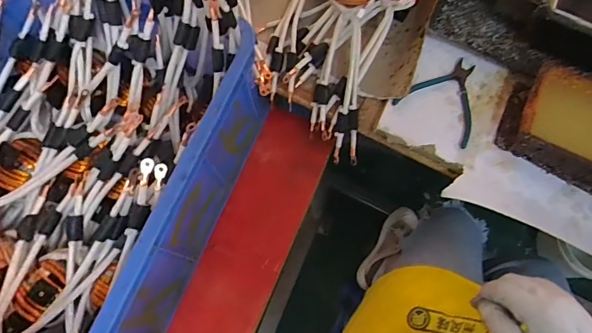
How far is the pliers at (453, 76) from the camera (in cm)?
65.4
